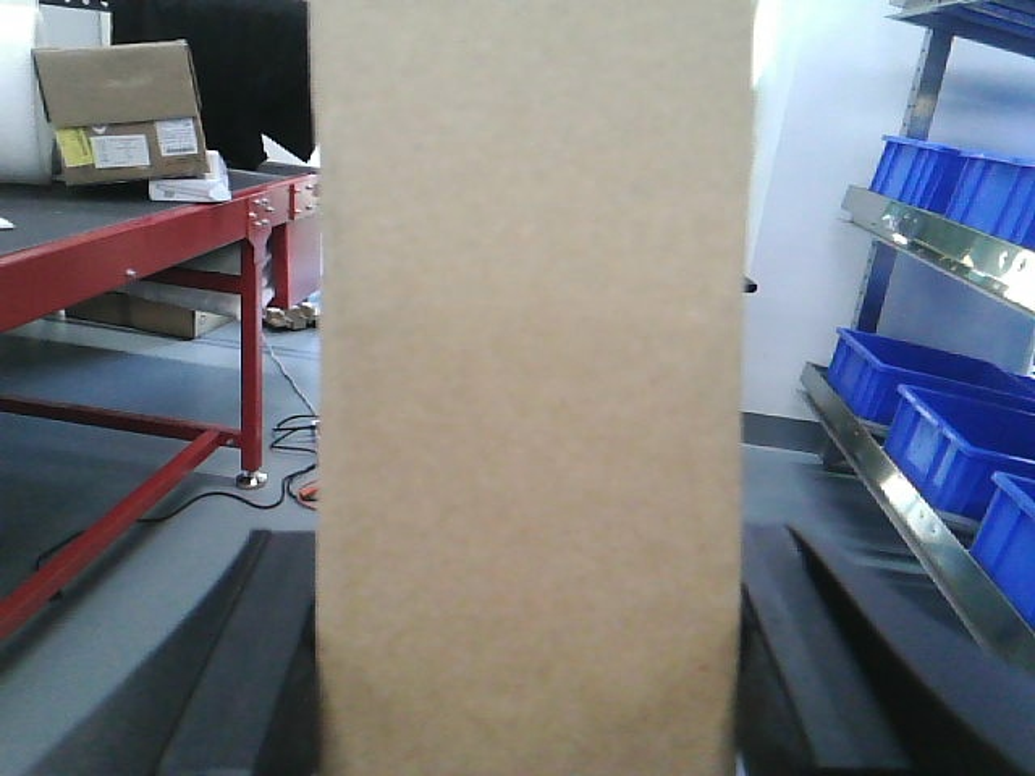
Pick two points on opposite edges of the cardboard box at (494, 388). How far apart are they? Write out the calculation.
True span ~ 4.3 cm
Opposite edges: (322, 388), (738, 388)
Span in pixels = 738 - 322 = 416 px
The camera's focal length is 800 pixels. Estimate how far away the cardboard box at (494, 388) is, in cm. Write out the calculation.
Distance = focal length * true span / span in pixels = 800 * 4.3 / 416 = 8.3 cm
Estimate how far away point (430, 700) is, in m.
0.085
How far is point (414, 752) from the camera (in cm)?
8.4
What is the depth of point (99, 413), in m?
2.270
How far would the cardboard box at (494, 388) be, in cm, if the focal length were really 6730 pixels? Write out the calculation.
Distance = focal length * true span / span in pixels = 6730 * 4.3 / 416 = 69.6 cm
